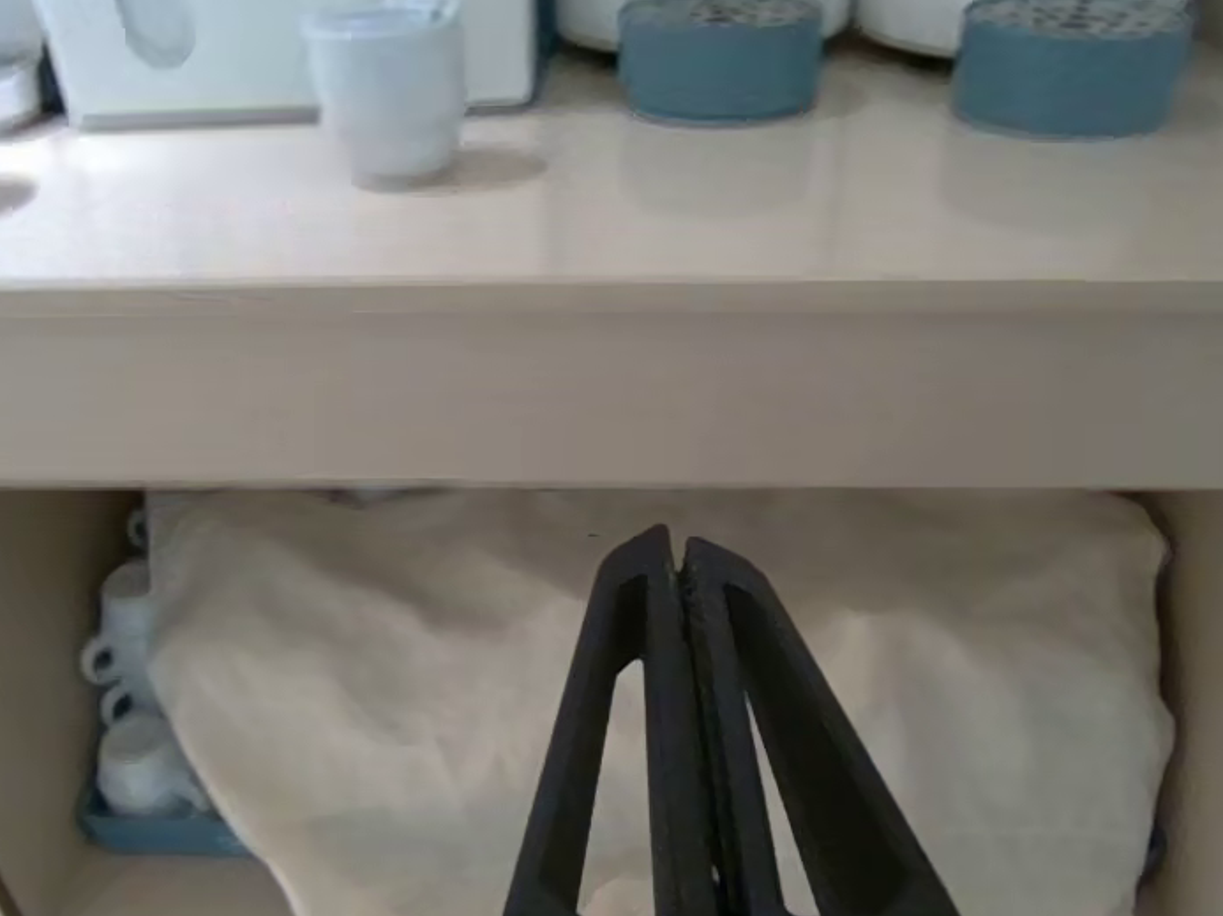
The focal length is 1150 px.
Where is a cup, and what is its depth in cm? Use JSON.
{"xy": [385, 45], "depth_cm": 53.8}
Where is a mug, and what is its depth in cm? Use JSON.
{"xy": [149, 786], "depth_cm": 85.7}
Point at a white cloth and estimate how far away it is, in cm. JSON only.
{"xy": [369, 622], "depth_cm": 80.4}
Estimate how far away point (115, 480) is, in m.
0.563
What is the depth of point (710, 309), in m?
0.484
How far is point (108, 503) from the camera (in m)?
0.891
